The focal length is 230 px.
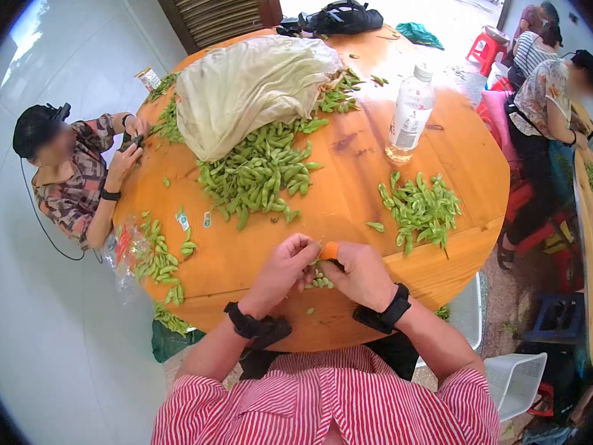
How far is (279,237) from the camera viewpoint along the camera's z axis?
41.4 centimetres

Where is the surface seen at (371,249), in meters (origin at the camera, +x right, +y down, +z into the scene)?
(0.106, 0.038, 0.307)

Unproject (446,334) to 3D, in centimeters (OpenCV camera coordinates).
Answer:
(21.5, 16.2, 24.5)

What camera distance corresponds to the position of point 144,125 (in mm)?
511

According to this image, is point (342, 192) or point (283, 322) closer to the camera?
point (283, 322)

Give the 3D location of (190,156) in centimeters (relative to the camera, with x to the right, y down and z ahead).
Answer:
(-26.3, -16.2, 50.5)

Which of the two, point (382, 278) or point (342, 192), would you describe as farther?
point (342, 192)

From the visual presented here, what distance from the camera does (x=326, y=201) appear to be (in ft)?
1.38

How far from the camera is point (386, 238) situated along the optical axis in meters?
0.38

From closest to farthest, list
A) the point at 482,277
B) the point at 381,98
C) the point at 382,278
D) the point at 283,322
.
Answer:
the point at 382,278, the point at 283,322, the point at 381,98, the point at 482,277

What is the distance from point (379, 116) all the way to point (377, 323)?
1.448ft

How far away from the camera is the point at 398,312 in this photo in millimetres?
266

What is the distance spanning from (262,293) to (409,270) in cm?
25.3

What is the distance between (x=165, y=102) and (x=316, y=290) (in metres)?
0.78

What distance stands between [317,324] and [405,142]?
0.35 m

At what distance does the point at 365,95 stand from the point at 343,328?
53.4 cm

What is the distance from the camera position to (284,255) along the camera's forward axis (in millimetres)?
326

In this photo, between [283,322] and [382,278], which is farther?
[283,322]

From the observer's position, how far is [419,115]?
0.29 m

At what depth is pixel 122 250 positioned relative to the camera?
391mm

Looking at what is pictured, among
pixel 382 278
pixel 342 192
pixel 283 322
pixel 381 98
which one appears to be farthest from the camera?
pixel 381 98

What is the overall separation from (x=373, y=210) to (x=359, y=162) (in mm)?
107

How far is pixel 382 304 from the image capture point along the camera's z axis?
0.28 m
